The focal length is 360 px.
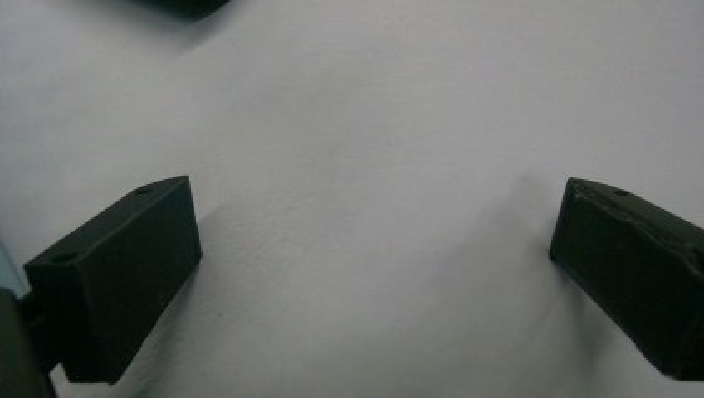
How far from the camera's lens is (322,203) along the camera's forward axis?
0.102m

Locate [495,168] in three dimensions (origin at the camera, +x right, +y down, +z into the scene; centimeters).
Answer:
(4.3, -0.9, 10.8)

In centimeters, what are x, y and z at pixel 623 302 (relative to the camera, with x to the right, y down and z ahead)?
(5.0, 1.9, 6.6)

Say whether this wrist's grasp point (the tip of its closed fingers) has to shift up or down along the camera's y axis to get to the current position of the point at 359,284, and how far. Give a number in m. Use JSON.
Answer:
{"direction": "down", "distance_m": 0.027}

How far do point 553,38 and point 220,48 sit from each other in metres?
0.120

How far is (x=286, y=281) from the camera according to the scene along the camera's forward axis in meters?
0.093

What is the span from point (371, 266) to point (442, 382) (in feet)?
0.106

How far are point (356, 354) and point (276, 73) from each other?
9.1 centimetres

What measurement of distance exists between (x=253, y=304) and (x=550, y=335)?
2.94 inches

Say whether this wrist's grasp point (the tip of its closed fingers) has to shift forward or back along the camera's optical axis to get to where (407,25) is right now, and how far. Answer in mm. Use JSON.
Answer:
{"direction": "forward", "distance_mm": 24}

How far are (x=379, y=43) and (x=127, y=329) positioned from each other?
11.3cm

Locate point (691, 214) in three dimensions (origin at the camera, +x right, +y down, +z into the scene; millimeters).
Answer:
(98, 4, 103)

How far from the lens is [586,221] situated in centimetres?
7.3

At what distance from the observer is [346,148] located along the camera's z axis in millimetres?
110

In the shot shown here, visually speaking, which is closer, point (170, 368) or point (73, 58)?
point (170, 368)

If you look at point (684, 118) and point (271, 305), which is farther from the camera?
point (684, 118)

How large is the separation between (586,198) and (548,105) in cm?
5.8

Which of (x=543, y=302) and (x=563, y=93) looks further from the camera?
(x=563, y=93)

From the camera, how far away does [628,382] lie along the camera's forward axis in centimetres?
8.5

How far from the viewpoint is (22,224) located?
98mm

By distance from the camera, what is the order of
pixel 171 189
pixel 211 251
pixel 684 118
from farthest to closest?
1. pixel 684 118
2. pixel 211 251
3. pixel 171 189

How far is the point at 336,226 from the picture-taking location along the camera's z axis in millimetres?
100

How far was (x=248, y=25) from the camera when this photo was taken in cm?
12.9

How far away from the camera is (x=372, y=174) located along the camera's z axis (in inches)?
4.19

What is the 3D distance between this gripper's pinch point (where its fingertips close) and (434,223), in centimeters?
2.2

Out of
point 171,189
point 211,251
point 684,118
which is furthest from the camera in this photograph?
point 684,118

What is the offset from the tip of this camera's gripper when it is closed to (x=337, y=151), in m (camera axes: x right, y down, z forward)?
(-0.009, -0.010, 0.002)
